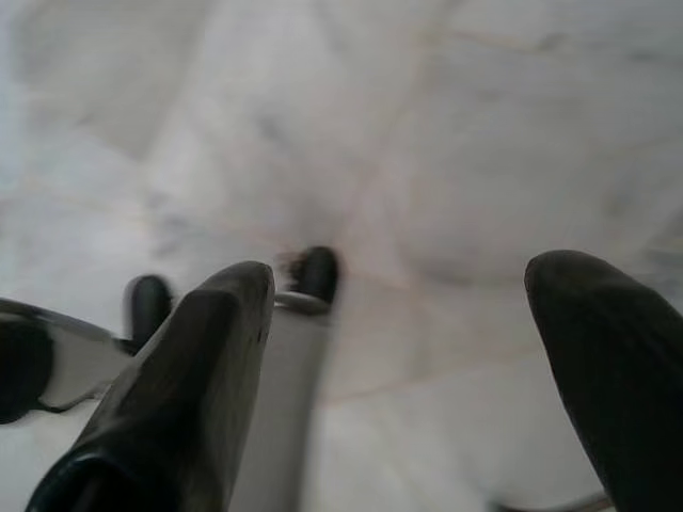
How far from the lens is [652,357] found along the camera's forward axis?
0.203ft

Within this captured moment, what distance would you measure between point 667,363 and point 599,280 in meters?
0.021

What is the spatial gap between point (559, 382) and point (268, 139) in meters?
0.570

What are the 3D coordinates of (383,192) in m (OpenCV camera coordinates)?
(0.060, -0.082, 0.606)

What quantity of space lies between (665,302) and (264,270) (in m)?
0.077

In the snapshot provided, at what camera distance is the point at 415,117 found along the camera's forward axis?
59.9 cm

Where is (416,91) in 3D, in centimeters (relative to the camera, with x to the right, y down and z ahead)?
(10.5, -22.1, 59.6)

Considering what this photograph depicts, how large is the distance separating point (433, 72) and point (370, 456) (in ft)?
1.855

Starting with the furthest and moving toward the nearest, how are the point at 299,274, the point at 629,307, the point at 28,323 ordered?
1. the point at 299,274
2. the point at 28,323
3. the point at 629,307

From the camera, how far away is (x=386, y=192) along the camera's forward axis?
23.87 inches

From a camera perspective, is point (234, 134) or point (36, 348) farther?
point (234, 134)

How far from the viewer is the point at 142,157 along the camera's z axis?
2.060 feet

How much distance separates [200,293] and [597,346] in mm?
68

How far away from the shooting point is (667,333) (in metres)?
0.063

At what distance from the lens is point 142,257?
64.4 centimetres

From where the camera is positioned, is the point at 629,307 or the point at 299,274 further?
the point at 299,274

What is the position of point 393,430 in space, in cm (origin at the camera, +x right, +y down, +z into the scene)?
(7.8, 26.6, 64.0)

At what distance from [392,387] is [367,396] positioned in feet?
0.126

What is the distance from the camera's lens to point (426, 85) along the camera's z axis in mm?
596

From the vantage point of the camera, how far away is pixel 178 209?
2.058ft

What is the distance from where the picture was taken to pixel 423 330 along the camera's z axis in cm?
61.9

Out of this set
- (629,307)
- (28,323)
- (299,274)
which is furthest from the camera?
(299,274)
